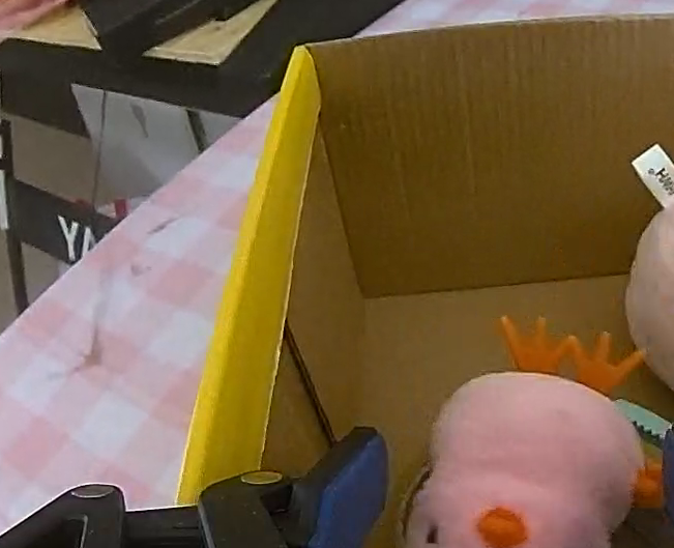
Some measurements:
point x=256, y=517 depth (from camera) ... 0.094 m
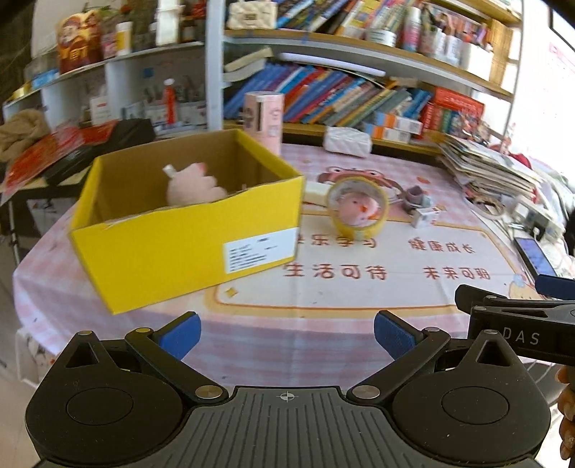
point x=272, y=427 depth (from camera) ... 0.048 m
